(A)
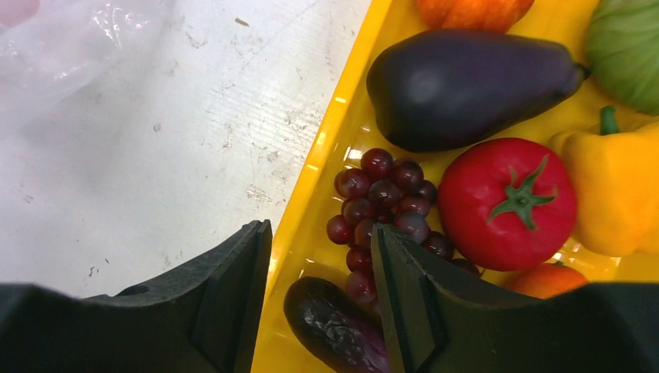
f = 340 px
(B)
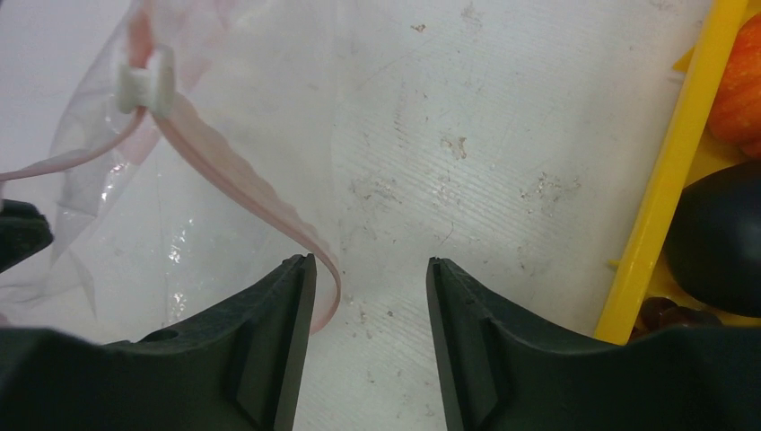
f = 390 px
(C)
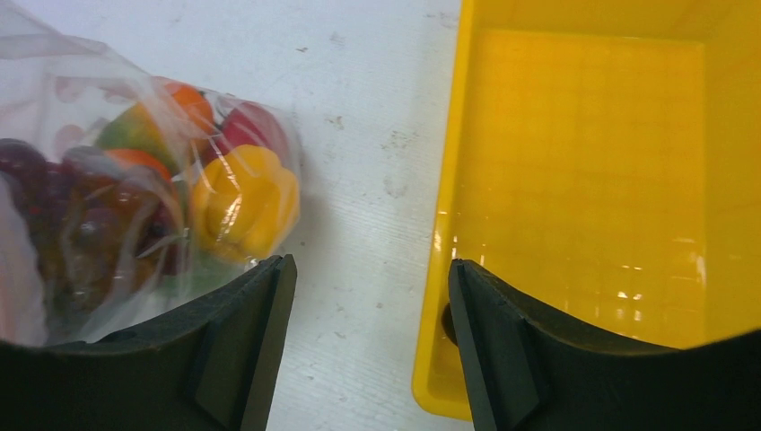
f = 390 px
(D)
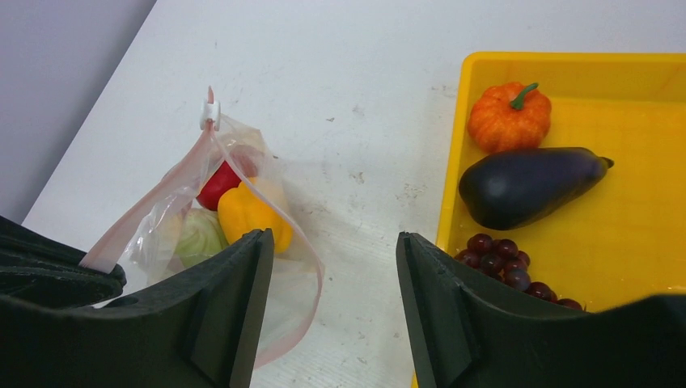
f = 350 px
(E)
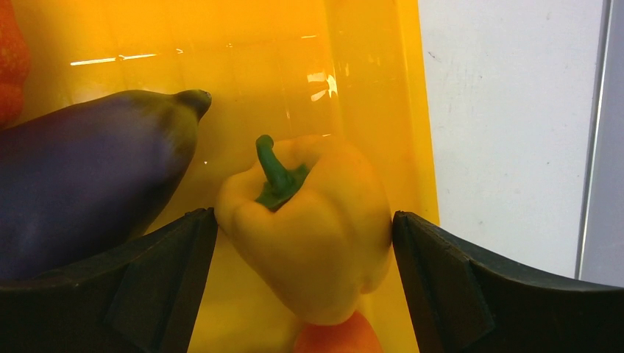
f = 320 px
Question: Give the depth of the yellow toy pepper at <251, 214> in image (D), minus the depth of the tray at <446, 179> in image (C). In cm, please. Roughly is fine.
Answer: 5 centimeters

